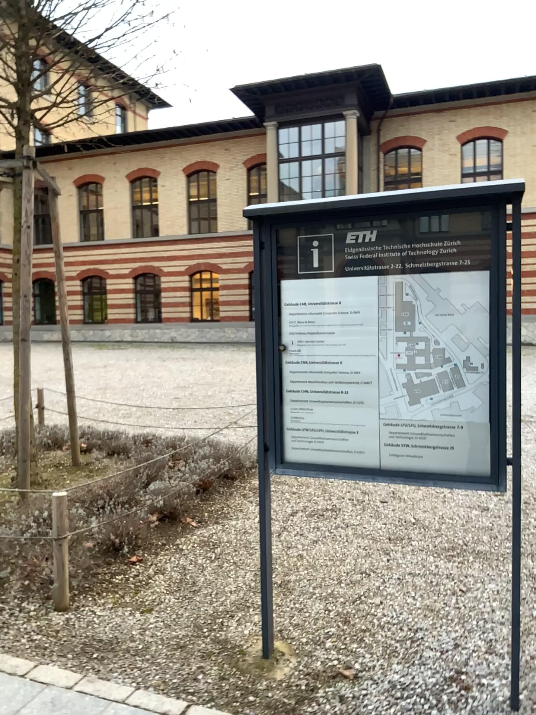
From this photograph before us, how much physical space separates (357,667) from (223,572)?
1.07m

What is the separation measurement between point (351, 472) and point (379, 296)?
0.73 meters

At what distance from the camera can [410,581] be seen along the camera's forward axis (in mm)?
3309

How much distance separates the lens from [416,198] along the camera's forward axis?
224 centimetres

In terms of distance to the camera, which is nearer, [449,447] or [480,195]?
[480,195]

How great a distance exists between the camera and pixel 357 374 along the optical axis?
97.9 inches

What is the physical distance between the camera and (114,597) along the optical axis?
310 cm

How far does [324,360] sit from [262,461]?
510 millimetres

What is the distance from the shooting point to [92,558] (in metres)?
3.53

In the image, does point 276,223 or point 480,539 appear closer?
point 276,223

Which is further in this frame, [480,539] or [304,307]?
[480,539]

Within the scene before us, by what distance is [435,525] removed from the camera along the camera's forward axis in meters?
4.12

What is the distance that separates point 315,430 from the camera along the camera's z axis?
2553 millimetres

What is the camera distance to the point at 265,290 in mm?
2588

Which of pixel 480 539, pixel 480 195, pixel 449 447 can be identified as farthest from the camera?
pixel 480 539

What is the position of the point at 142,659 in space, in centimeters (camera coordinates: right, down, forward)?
(-54, 135, 261)

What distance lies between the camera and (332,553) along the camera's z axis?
3.63 metres

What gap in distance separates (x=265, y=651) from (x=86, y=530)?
4.73ft

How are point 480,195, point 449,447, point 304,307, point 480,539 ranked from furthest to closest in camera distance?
point 480,539 → point 304,307 → point 449,447 → point 480,195

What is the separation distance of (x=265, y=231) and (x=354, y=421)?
888 millimetres

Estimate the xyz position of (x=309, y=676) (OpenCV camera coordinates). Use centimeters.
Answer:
(18, 137, 251)

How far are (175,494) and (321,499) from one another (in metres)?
1.10

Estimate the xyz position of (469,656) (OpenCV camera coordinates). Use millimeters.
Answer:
(896, 1359, 2645)
